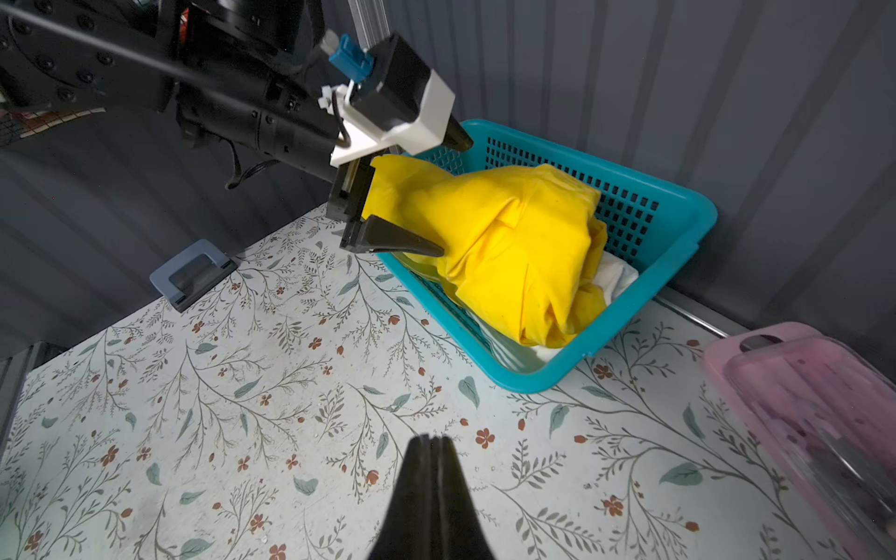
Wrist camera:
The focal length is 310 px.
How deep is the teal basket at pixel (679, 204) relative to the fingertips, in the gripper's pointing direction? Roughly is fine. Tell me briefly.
9 inches or so.

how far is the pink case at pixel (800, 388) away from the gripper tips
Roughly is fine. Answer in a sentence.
It measures 14 inches.

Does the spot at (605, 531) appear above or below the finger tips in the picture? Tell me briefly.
In the picture, the spot at (605, 531) is below the finger tips.

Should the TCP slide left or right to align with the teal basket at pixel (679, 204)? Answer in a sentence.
The answer is right.

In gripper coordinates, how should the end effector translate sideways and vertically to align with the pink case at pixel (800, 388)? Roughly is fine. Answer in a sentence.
It's 12 inches to the right and 4 inches down.

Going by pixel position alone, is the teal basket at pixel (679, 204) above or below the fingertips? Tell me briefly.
In the shot, the teal basket at pixel (679, 204) is above the fingertips.

